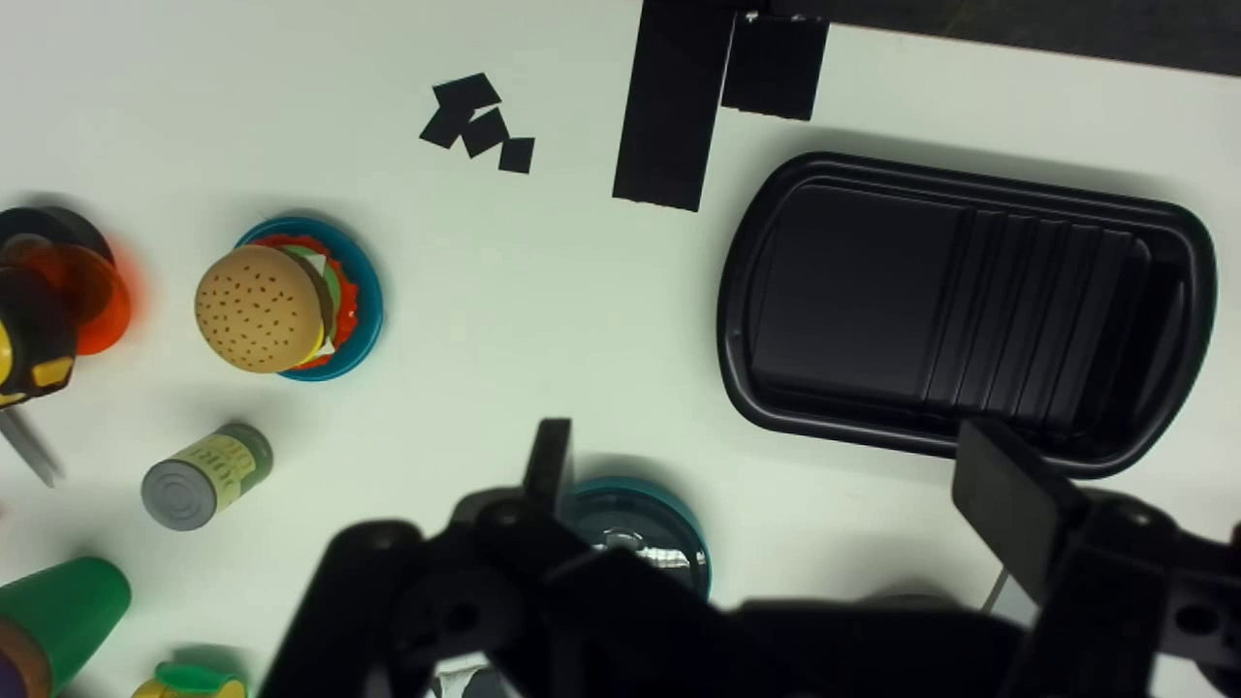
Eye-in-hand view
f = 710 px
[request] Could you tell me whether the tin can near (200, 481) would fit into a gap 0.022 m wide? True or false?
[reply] false
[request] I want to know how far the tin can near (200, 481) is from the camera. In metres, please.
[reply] 0.397 m
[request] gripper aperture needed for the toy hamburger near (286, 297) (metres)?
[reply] 0.092 m
